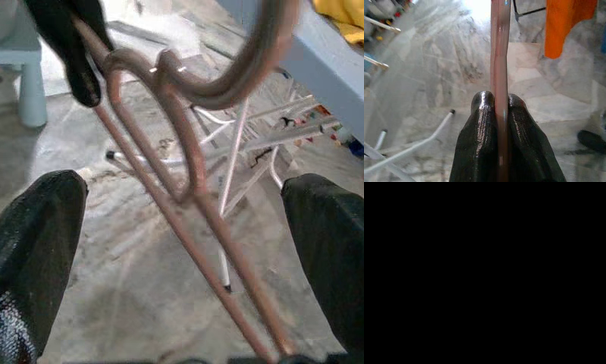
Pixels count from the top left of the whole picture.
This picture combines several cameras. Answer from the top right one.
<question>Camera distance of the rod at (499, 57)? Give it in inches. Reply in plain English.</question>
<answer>The rod at (499, 57) has a depth from the camera of 3.0 in.</answer>
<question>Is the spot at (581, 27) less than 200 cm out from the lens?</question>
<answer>Yes.</answer>
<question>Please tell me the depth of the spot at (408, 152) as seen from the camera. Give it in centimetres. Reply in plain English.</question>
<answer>The estimated depth of the spot at (408, 152) from the camera is 65.4 cm.</answer>
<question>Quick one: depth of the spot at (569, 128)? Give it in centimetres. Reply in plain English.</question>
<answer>From the lens, the spot at (569, 128) is about 78.0 cm away.</answer>
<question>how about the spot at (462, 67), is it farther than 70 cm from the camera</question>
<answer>Yes.</answer>
